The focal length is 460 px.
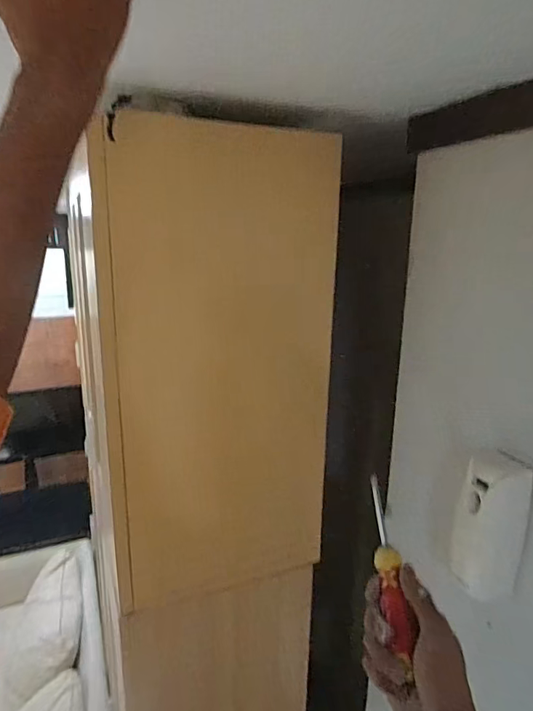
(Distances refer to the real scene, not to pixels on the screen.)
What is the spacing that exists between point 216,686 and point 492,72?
4.297 ft

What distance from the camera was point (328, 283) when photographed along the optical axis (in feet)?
2.89

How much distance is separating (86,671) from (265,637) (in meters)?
1.61

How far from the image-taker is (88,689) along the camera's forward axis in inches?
83.48

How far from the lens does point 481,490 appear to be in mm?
708

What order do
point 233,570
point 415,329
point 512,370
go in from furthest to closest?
point 233,570 > point 415,329 > point 512,370

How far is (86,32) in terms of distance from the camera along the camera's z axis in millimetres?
294

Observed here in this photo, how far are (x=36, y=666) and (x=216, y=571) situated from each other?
184.5cm

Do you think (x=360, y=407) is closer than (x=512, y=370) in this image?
No

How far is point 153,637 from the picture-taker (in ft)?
3.30

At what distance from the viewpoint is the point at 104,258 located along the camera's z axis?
729 mm

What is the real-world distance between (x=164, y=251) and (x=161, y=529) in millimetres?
575

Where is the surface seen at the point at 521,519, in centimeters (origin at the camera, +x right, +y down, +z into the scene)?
(39.2, 25.1, 72.1)

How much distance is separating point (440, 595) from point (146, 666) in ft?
2.12

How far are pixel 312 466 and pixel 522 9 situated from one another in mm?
824

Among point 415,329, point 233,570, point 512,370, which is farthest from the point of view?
point 233,570

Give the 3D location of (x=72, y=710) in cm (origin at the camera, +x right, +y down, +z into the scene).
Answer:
(-87.6, 159.9, 207.3)

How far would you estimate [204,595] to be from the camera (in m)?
1.04

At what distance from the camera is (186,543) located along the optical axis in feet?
3.28

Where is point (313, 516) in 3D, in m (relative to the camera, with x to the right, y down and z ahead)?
(0.103, 0.355, 1.029)

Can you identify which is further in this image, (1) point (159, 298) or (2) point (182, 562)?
(2) point (182, 562)

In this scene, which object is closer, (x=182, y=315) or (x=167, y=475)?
(x=182, y=315)

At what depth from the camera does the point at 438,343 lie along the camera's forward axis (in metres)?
0.89
